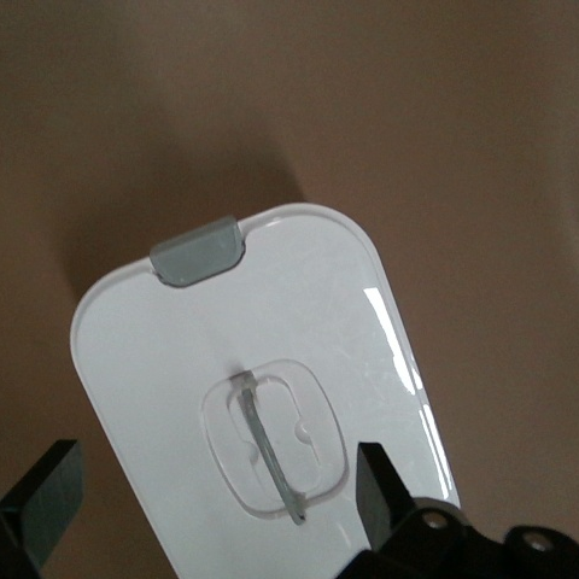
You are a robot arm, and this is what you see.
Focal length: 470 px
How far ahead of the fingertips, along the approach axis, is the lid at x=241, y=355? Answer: 17.9 centimeters
